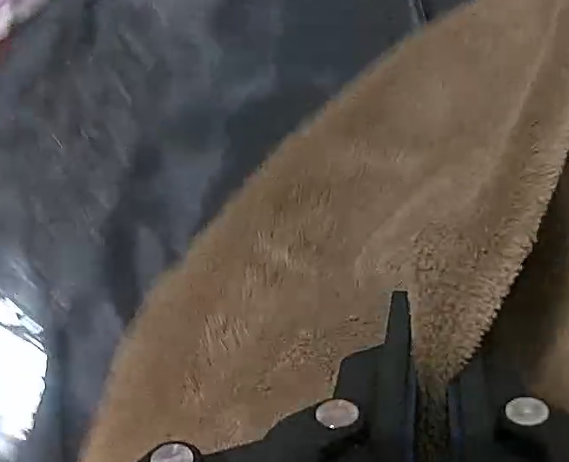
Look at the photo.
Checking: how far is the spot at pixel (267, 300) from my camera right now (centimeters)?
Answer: 17.4 cm.
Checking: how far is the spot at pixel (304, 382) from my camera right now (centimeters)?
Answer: 15.0 cm.
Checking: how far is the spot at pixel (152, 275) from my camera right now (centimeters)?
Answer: 19.4 cm.
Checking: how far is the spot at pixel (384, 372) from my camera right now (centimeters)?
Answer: 8.7 cm.
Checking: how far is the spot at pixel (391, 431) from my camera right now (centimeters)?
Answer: 7.5 cm.
